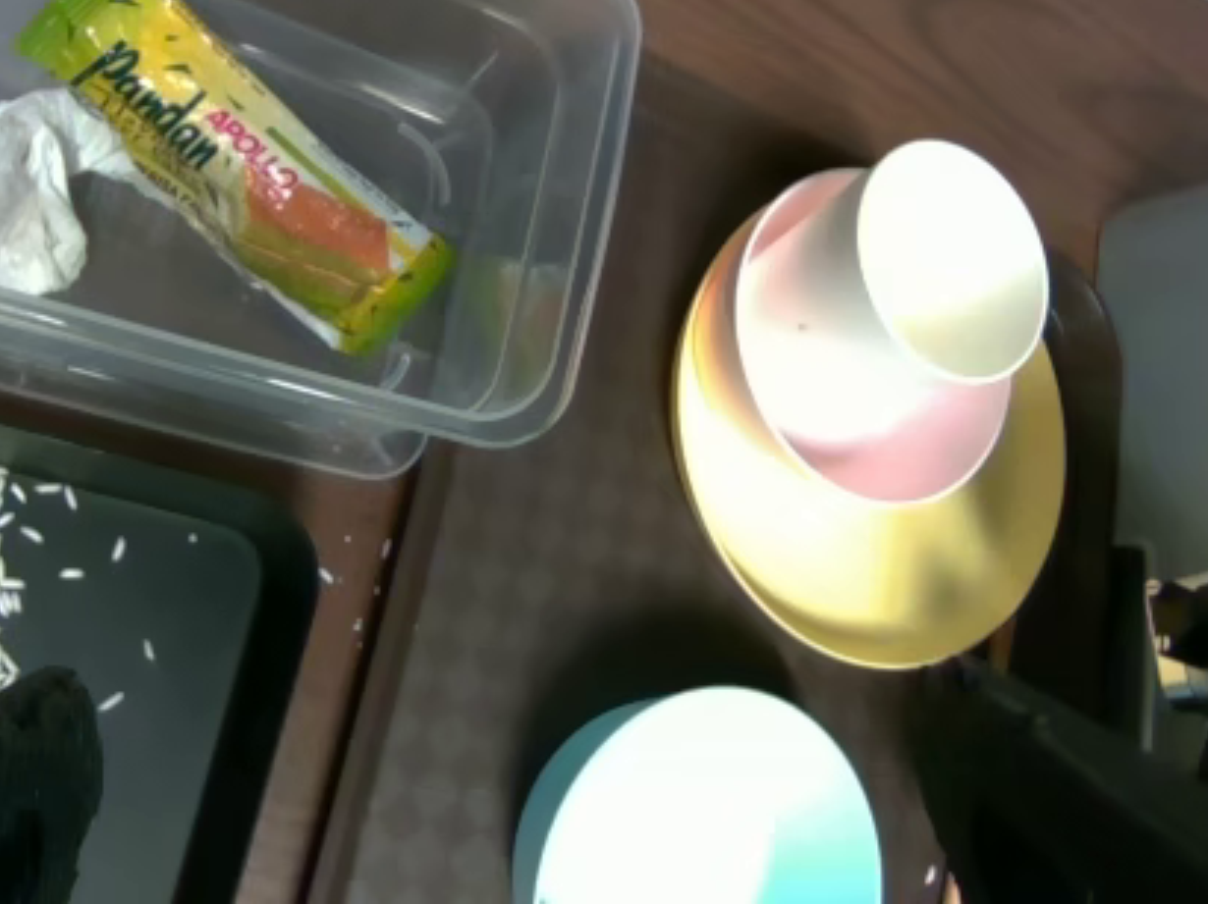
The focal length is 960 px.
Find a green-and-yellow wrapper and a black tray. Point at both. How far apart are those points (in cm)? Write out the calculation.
Green-and-yellow wrapper: pixel (299, 222), depth ≈ 29.8 cm
Black tray: pixel (207, 593), depth ≈ 28.8 cm
Offset across the image ≈ 11.6 cm
Depth offset = 29.8 - 28.8 = 1.0 cm
Total distance = √(offset across the image² + depth offset²) = √(11.6² + 1.0²) = 11.6 cm
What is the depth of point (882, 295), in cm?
28.7
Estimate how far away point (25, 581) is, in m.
0.270
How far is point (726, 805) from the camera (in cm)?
32.5
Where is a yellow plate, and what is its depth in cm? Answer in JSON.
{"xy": [888, 581], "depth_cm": 37.3}
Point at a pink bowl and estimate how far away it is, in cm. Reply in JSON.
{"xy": [894, 431], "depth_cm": 36.2}
